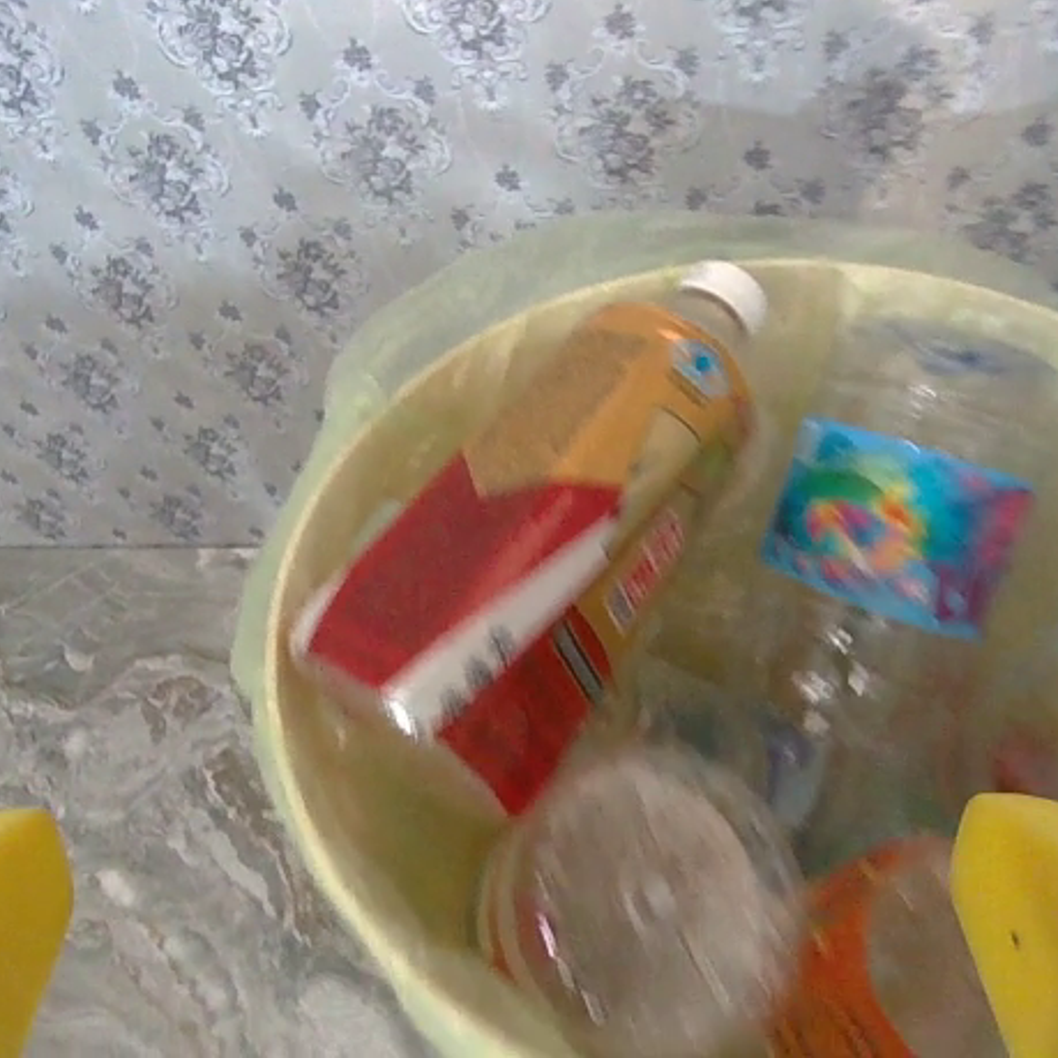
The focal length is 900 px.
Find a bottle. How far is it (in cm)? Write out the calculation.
Location: (639, 897)
Edges: (542, 798), (763, 1019)
Span in the image = √((763 - 542)² + (1019 - 798)²) = 313 px
Real span ≈ 6.1 cm
Distance = focal length · real span / span in the image = 900 · 6.1 / 313 = 17.5 cm
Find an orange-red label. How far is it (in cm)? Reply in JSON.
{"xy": [833, 1017], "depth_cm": 18.8}
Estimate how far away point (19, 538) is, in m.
0.717
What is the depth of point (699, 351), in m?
0.257
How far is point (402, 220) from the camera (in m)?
0.457
